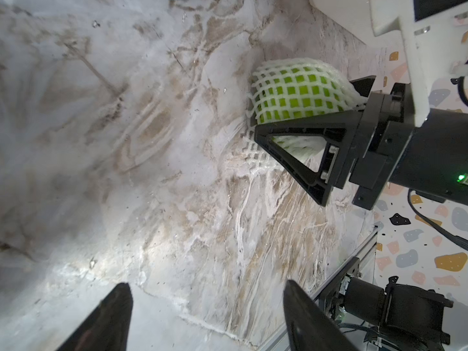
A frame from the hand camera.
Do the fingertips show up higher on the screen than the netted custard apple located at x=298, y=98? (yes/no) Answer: No.
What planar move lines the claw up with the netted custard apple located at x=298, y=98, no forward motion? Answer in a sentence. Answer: The offset is 7.8 cm right and 5.4 cm up.
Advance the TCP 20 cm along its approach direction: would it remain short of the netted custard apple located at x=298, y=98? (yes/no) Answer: No
